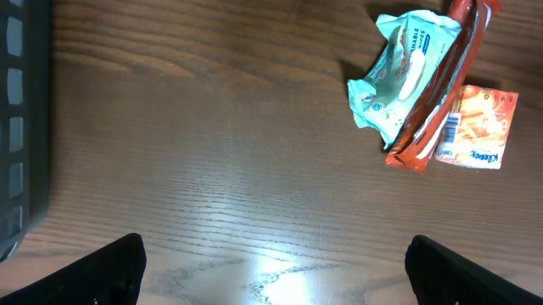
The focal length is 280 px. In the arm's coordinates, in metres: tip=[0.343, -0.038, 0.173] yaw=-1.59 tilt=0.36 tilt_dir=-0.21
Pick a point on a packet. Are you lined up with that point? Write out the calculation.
Packet: at (478, 124)
Going straight down, the gripper lands at: (259, 167)
Offset right in the image ≈ 0.199 m
Offset up in the image ≈ 0.046 m
Image right, in the arm's axes = (cos(yaw), sin(yaw)) = (cos(-1.59), sin(-1.59)) = (-0.019, -1.000)
Image up, in the arm's axes = (-sin(yaw), cos(yaw)) = (1.000, -0.019)
Move = offset right · image right + offset up · image up = 0.199 · (-0.019, -1.000) + 0.046 · (1.000, -0.019) = (0.042, -0.200) m
New position = tip + move = (0.343, -0.038) + (0.042, -0.200) = (0.385, -0.238) m
Length of the move = √(0.042² + (-0.200)²) = 0.204 m
Lined up (within 0.02 m)? 0.204 ≥ 0.02, so no
